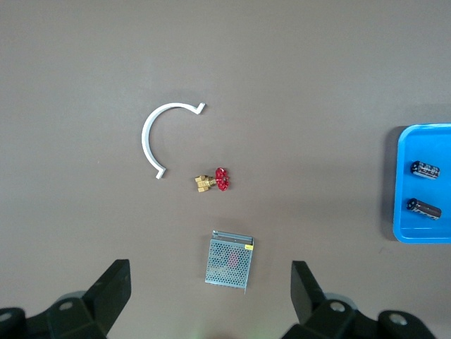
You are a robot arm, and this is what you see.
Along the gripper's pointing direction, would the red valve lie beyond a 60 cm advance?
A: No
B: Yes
A
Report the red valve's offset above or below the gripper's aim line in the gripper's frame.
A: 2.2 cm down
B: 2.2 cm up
B
